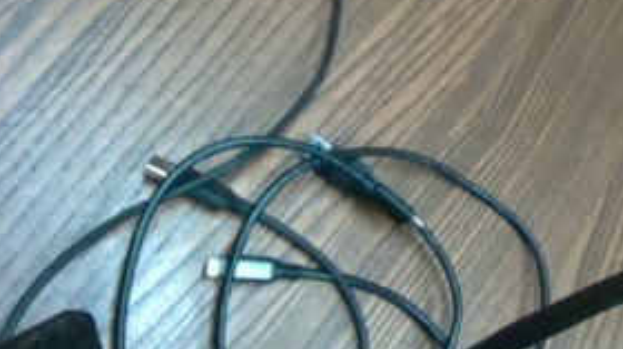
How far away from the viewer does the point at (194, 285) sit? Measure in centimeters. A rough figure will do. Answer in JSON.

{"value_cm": 34}

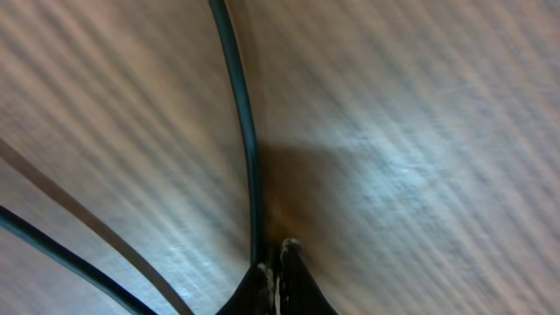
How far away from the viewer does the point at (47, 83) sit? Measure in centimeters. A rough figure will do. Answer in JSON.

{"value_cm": 9}

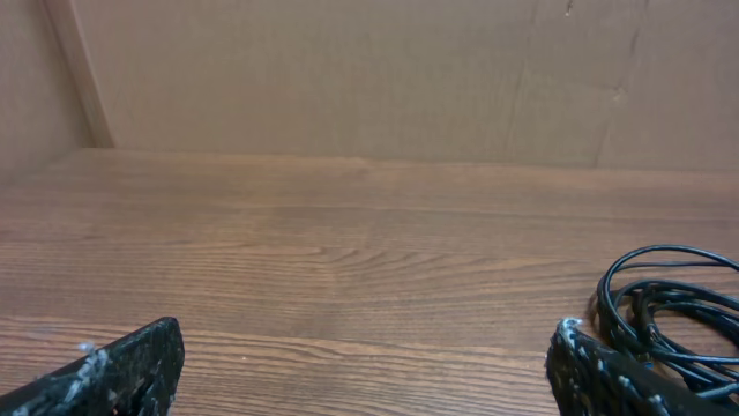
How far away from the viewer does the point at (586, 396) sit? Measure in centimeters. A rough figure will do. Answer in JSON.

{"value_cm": 8}

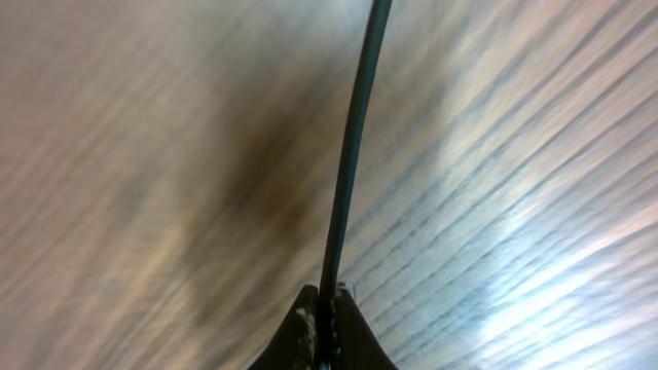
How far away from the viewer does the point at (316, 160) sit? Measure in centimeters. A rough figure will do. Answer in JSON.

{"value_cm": 11}

